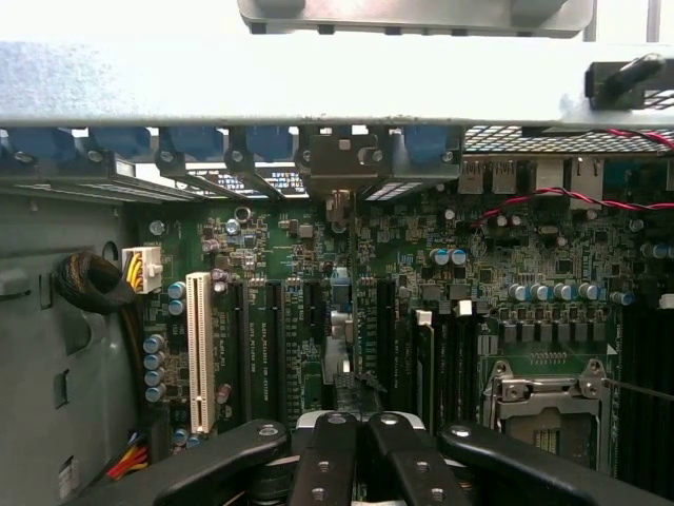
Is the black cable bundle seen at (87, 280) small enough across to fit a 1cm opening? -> No.
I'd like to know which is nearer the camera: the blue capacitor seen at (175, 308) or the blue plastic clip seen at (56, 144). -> That's the blue plastic clip.
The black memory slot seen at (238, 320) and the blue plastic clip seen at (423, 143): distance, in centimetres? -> About 15.5cm, straight-line.
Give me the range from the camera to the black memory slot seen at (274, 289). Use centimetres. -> Approximately 22.8cm.
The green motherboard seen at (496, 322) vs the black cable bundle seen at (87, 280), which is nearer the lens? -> The black cable bundle is closer to the camera.
